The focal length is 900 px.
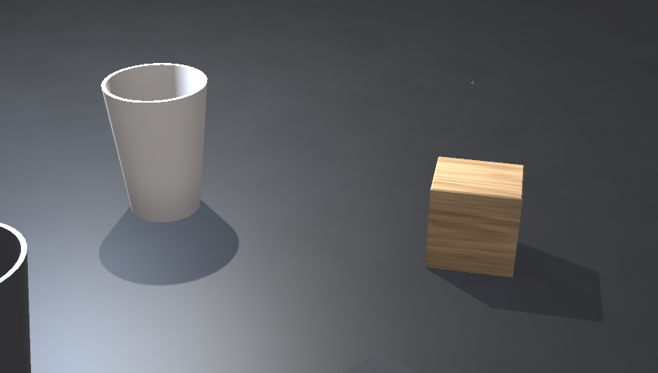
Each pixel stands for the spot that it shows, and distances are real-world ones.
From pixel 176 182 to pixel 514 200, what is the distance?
247 millimetres

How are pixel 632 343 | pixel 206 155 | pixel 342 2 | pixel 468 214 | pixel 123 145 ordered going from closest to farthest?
pixel 632 343, pixel 468 214, pixel 123 145, pixel 206 155, pixel 342 2

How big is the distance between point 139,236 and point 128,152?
63 mm

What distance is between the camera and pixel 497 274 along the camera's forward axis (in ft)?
2.033

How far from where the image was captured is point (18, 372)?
0.477 metres

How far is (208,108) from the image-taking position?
2.857 ft

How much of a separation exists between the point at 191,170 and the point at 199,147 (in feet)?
0.060

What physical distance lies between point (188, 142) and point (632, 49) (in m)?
0.599

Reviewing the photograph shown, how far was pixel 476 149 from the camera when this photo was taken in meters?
0.796

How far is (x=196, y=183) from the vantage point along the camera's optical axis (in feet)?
2.239

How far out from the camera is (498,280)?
0.617 m

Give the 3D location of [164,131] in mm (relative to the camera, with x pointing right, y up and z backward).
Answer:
(-117, 39, -637)

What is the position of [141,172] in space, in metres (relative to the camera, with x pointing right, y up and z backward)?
(-0.137, 0.011, -0.657)

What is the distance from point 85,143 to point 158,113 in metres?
0.199

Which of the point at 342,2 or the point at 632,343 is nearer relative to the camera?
the point at 632,343

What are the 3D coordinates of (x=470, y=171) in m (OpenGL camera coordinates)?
(0.098, 0.010, -0.622)

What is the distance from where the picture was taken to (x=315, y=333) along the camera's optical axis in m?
0.564

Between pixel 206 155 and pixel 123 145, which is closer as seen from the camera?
pixel 123 145

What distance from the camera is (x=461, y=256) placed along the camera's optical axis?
0.619m

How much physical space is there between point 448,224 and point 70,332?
0.842 feet

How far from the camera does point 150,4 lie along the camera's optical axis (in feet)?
3.819

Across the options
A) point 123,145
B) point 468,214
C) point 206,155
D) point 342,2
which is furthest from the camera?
point 342,2
